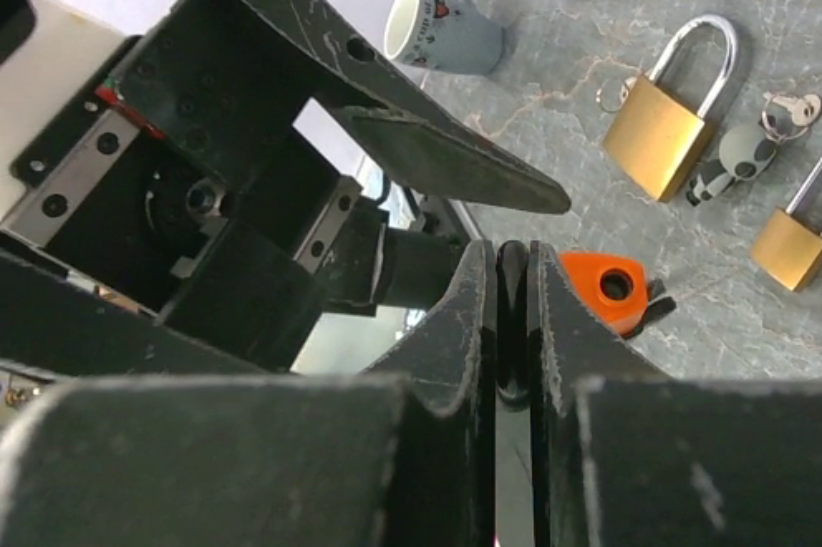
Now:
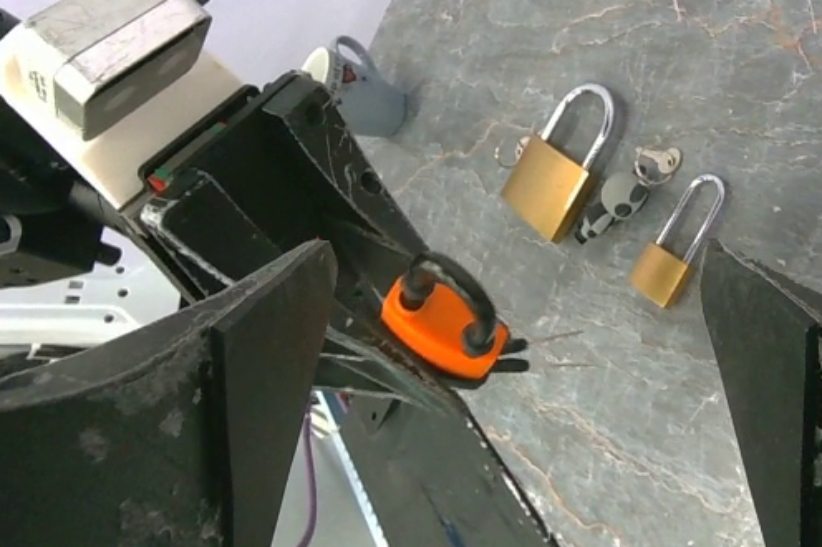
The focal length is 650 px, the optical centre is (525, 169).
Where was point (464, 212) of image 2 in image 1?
[564, 161]
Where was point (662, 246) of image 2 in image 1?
[792, 215]
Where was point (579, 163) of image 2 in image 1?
[693, 110]
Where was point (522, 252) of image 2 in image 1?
[626, 209]
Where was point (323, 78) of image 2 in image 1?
[412, 11]
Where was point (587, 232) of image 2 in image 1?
[701, 193]
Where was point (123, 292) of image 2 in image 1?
hidden
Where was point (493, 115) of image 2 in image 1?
[596, 51]
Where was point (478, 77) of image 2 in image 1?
[579, 7]
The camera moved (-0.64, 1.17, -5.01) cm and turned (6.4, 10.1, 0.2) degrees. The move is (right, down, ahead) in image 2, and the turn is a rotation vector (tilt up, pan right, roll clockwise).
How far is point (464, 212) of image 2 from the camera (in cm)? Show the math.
Same point in image 1: (564, 161)
Lens distortion: small
Corrected for the turn = (564, 161) rotated by (-6.4, -10.1, -0.2) degrees = (449, 234)
Parallax in y = 234 - 212 = 22 px
Pixels from centre = 234 - 169 = 65 px
Depth = (focal length * move down - pixels from centre * move ahead) / parallax = (650 * 1.17 - 65 * (-5.01)) / 22 = (760.5 - (-325.65)) / 22 = 1086.15 / 22 = 49.4 cm
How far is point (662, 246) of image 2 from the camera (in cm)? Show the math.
Same point in image 1: (792, 215)
Lens distortion: small
Corrected for the turn = (792, 215) rotated by (-6.4, -10.1, -0.2) degrees = (669, 284)
Parallax in y = 284 - 246 = 38 px
Pixels from centre = 284 - 169 = 115 px
Depth = (focal length * move down - pixels from centre * move ahead) / parallax = (650 * 1.17 - 115 * (-5.01)) / 38 = (760.5 - (-576.15)) / 38 = 1336.65 / 38 = 35.2 cm
